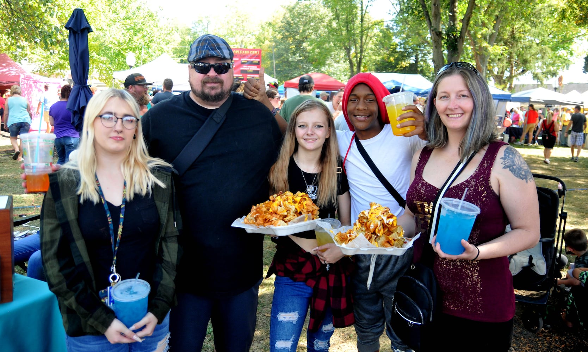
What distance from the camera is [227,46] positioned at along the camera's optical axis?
277 cm

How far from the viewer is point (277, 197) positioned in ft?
8.32

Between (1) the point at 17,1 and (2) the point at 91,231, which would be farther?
(1) the point at 17,1

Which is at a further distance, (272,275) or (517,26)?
(517,26)

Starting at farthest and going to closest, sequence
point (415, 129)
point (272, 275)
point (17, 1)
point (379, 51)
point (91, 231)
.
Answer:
1. point (379, 51)
2. point (17, 1)
3. point (272, 275)
4. point (415, 129)
5. point (91, 231)

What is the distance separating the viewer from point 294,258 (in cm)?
274

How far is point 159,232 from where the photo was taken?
2.31 metres

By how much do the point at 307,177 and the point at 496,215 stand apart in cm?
128

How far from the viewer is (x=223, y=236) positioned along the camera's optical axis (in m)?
2.62

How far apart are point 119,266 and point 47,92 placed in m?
14.9

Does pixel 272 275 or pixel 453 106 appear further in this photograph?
pixel 272 275

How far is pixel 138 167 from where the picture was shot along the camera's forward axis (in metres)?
2.27

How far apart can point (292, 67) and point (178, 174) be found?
52.0 metres

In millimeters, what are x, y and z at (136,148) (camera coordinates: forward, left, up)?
(2312, 956, 166)

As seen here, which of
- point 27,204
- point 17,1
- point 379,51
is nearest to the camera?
point 27,204

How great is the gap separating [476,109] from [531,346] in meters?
3.13

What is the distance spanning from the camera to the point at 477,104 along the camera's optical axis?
7.20 ft

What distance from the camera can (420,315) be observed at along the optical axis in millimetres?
2176

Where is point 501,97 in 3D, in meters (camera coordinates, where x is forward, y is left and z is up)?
(19.22, -10.50, 3.97)

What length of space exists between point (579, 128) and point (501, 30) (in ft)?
60.4

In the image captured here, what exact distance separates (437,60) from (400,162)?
9.61 meters

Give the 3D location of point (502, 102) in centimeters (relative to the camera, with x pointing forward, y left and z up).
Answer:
(2345, -1285, 453)

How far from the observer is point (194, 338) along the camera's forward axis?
2645 millimetres
